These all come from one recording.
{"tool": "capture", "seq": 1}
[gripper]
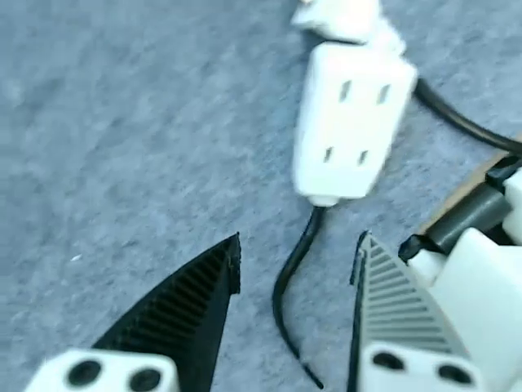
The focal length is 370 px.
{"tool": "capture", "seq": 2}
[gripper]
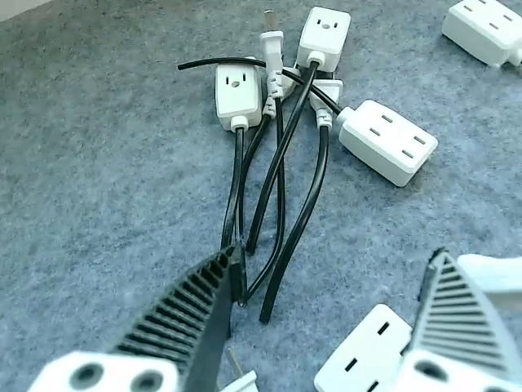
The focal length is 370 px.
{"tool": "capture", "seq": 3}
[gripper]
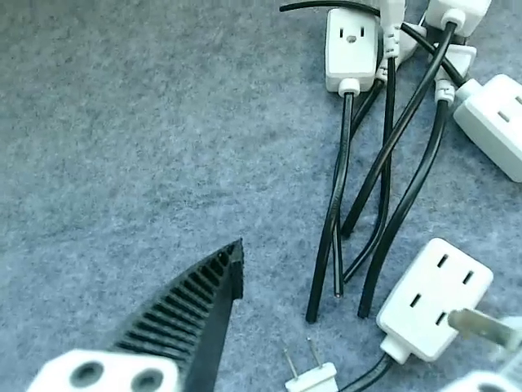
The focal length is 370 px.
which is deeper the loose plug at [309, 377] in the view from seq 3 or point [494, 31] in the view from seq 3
Point [494, 31] in the view from seq 3
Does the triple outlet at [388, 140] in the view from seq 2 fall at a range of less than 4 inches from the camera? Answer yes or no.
No
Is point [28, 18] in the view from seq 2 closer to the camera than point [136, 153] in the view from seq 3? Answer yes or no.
No
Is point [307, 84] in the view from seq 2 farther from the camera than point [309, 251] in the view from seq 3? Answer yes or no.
Yes
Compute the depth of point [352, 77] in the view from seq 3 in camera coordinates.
8.3 inches
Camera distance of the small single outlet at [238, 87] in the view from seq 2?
9.7 inches
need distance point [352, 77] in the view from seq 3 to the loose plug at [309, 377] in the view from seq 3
6.3 inches
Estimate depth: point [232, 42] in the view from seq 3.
10.0 inches
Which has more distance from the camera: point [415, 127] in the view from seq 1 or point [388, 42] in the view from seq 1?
Point [415, 127] in the view from seq 1
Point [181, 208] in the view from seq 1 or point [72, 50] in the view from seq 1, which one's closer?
Point [72, 50] in the view from seq 1
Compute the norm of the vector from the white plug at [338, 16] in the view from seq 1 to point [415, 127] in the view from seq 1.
2.3 inches
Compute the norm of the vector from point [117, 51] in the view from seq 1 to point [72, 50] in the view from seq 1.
0.5 inches
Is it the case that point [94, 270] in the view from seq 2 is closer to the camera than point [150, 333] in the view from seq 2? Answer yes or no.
No
